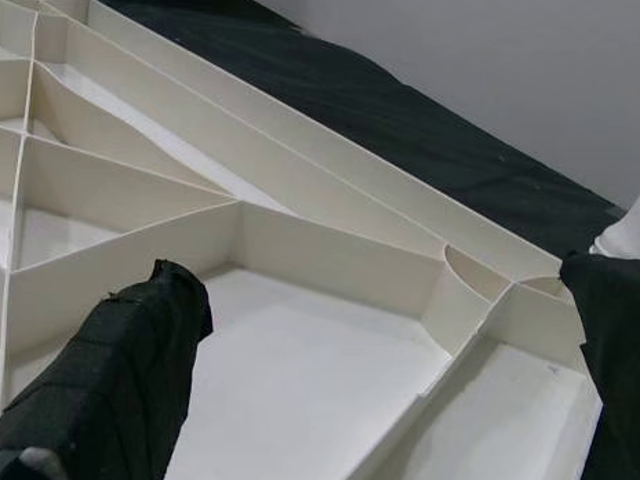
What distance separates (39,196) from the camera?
25.7cm

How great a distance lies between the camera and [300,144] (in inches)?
14.19

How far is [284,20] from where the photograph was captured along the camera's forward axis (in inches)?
31.58

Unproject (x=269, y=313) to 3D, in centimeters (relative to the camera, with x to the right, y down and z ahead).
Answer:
(-2.1, 3.2, 24.3)

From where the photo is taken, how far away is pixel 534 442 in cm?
20.7

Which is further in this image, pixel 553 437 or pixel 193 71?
pixel 193 71

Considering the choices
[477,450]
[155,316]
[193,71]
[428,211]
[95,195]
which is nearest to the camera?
[155,316]

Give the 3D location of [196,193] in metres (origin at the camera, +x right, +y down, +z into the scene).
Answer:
(-0.056, -0.021, 0.258)

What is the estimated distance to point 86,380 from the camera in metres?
0.066

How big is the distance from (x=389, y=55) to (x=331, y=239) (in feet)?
1.710

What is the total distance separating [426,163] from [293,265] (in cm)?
22.4

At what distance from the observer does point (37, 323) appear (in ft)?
0.626

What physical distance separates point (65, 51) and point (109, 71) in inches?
1.80

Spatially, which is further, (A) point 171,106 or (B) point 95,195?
(A) point 171,106

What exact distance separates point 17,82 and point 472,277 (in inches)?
10.51

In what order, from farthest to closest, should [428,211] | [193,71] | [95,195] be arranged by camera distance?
[193,71] > [428,211] > [95,195]

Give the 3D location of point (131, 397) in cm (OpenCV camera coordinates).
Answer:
(-2.4, 2.0, 7.2)

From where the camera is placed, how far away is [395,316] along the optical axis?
0.266 m

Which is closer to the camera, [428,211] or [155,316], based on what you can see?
[155,316]

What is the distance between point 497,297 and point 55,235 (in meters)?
0.198

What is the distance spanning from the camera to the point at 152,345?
7.9cm

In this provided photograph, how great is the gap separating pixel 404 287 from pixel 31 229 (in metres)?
0.167

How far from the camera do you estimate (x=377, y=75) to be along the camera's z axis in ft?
2.253
